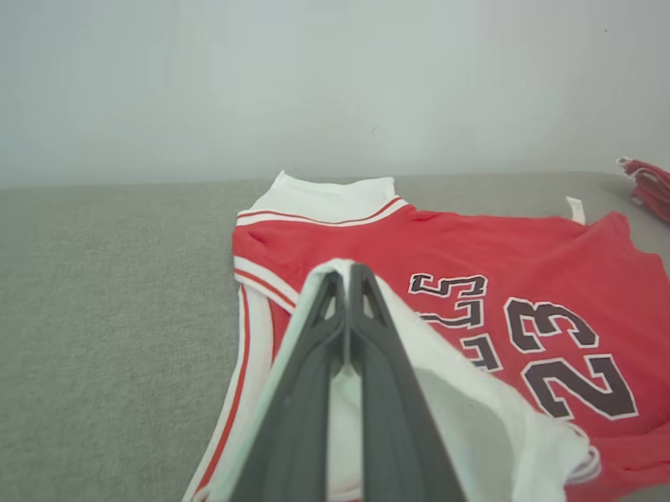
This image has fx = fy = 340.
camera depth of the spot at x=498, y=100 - 0.581 m.
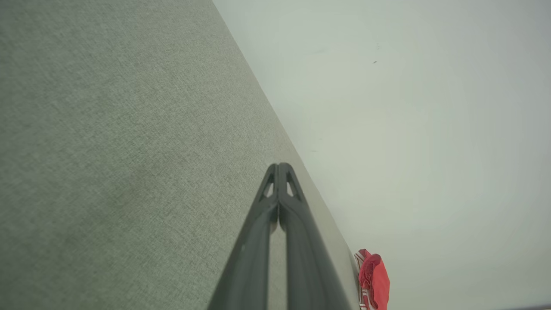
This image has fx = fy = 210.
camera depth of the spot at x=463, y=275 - 0.799 m.
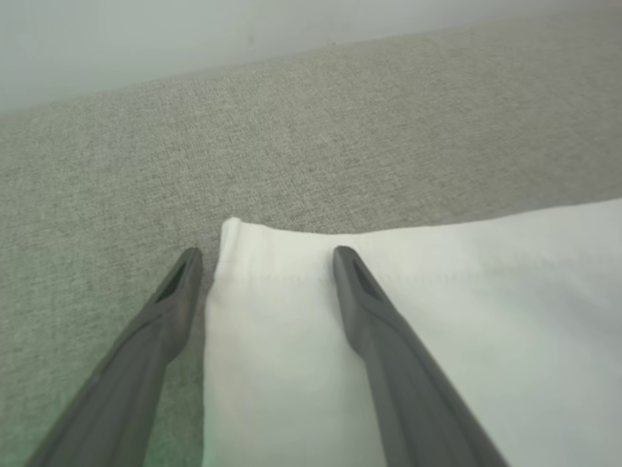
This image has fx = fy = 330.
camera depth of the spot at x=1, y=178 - 0.114 m.
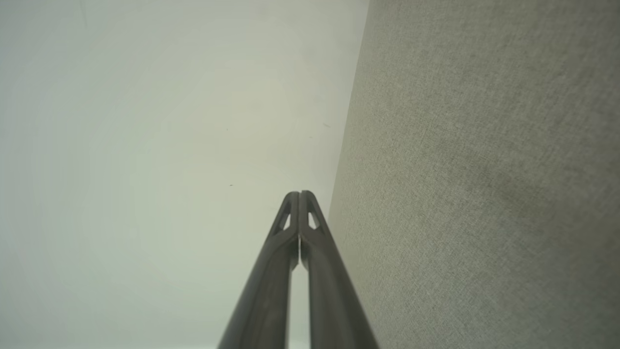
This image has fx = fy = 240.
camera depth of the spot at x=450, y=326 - 0.157 m.
